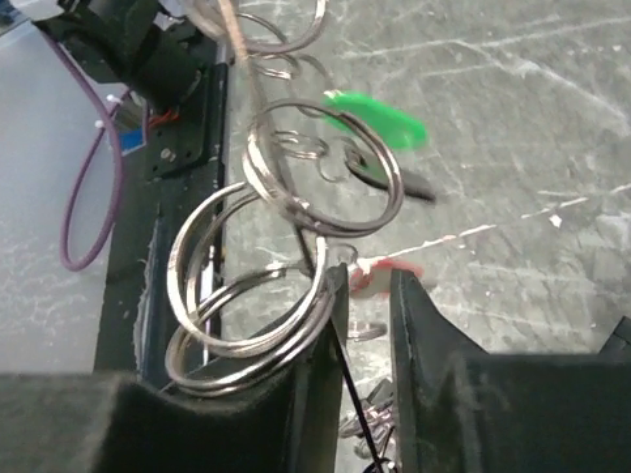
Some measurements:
What's the distance to the spot at pixel (x=580, y=17) from the camera position in centimeters? Format: JSON
Answer:
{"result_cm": 36.9}
How much farther off is the spot at pixel (x=69, y=158) than the spot at pixel (x=533, y=90) in centimeters? Format: JSON
Answer:
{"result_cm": 27.8}
camera to the spot at pixel (x=523, y=62) distance pls
Use centimeters. Format: JSON
Answer:
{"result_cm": 38.2}
What is the distance between the camera and the spot at pixel (x=587, y=21) in centimeters? Format: JSON
Answer:
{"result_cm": 36.6}
The spot at pixel (x=497, y=169) — depth in centimeters? Format: JSON
Answer:
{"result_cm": 36.2}
Please report the distance between the lens and the spot at pixel (x=12, y=431). Use centimeters. Format: JSON
Answer:
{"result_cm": 3.5}
So how far is the spot at pixel (x=580, y=17) from the spot at pixel (x=497, y=169) in centimeters? Format: JSON
Answer:
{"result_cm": 12.7}
